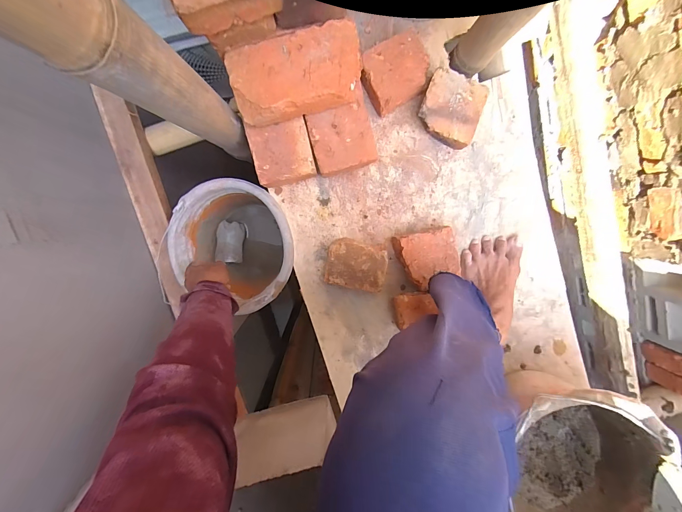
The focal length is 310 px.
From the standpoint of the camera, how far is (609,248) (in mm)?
604

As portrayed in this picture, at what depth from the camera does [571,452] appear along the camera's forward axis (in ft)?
1.78

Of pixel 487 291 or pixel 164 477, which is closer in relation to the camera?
pixel 164 477

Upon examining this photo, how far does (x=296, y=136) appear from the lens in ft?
1.65

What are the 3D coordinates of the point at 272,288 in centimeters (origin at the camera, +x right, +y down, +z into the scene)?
(-12.9, 6.2, 58.4)

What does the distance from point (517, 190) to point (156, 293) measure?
2.183 ft

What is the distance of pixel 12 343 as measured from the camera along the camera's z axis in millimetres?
338

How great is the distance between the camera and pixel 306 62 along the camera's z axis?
1.447 feet

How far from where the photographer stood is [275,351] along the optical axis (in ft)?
5.70

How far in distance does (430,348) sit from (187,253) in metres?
0.58

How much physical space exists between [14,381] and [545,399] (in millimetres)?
646

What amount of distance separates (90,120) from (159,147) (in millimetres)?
119

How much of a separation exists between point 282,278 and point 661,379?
2.857ft

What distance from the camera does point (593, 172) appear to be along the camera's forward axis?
1.929 feet

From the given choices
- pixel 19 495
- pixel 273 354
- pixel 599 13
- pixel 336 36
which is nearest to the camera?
pixel 19 495

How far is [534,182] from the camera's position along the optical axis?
0.54m

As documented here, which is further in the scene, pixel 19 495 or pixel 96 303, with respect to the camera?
pixel 96 303

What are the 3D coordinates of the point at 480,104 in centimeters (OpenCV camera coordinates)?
(22.1, -24.0, 49.4)

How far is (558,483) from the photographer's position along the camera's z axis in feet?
1.73

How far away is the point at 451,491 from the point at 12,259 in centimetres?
49.1

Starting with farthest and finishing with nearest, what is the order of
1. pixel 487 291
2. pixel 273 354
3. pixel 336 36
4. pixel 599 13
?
pixel 273 354 > pixel 599 13 > pixel 487 291 > pixel 336 36

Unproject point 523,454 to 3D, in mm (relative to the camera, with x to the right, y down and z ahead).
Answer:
(320, 349, 547)

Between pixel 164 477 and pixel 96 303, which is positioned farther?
pixel 96 303
